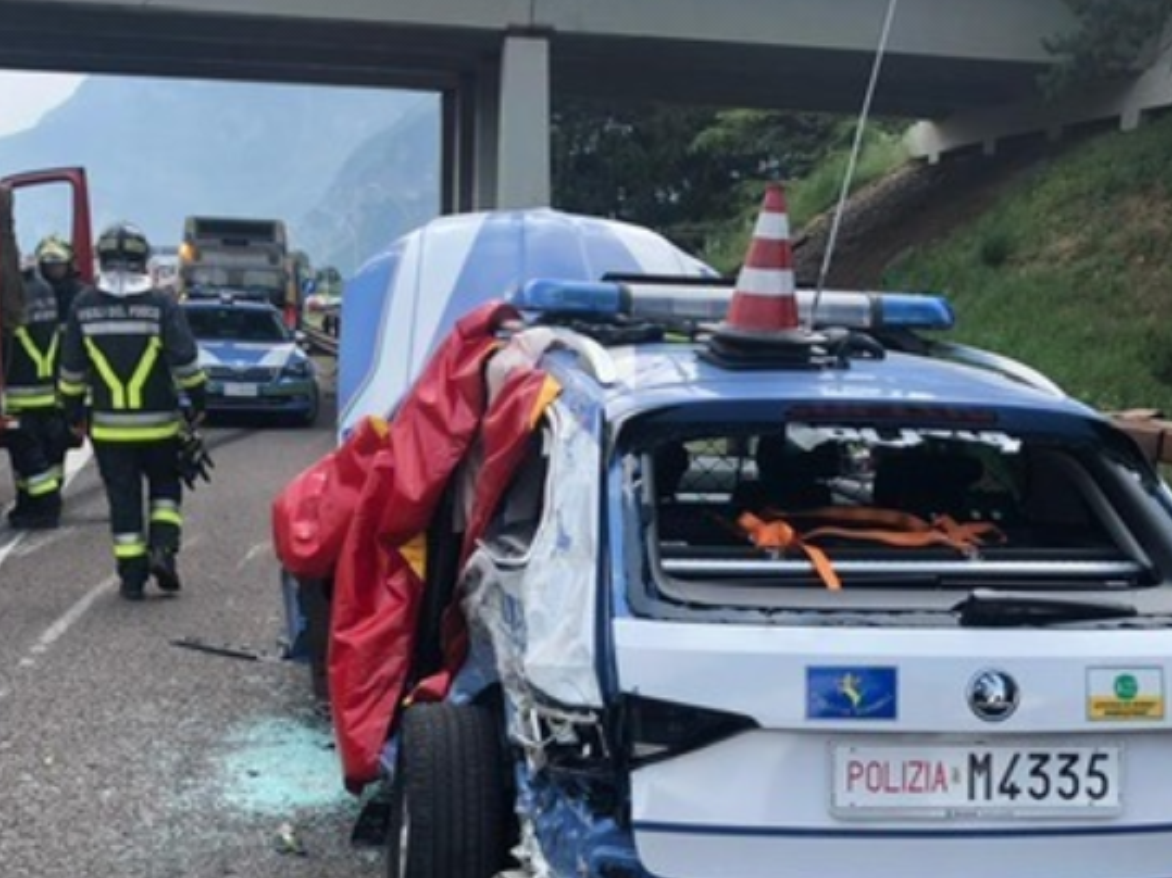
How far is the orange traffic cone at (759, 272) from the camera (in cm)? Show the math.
Opposite edges: (779, 184), (731, 336)
Actual size ≈ 37.8 cm
Size in pixels = √((779 − 731)² + (336 − 184)²) = 159 px
Focal length ≈ 1600 px
Distance from the camera = focal length × actual size ÷ size in pixels = 1600 × 37.8 ÷ 159 = 380.4 cm
